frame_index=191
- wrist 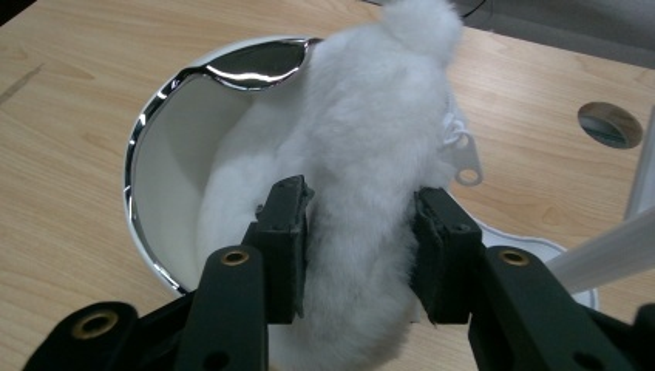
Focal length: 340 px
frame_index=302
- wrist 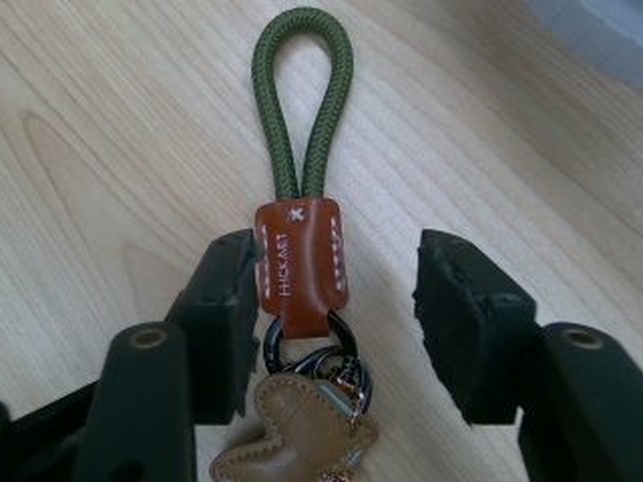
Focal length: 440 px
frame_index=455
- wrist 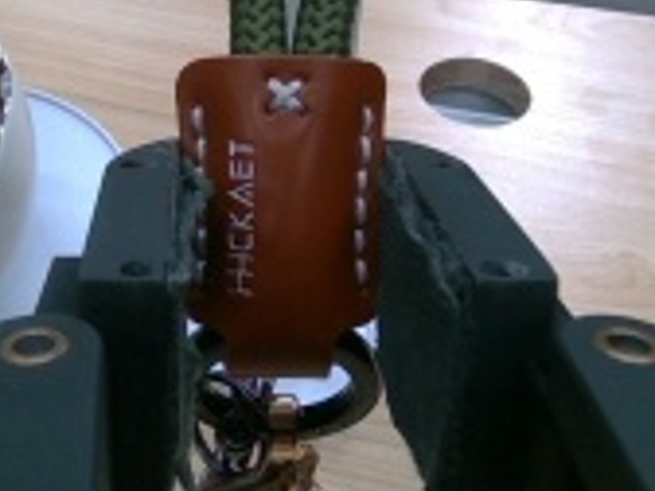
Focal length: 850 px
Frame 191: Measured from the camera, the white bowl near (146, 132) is 13.3 cm away.
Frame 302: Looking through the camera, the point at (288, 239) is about 12.2 cm away.
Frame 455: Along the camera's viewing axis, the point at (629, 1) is 161.9 cm out.
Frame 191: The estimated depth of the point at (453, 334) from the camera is 19.2 cm.
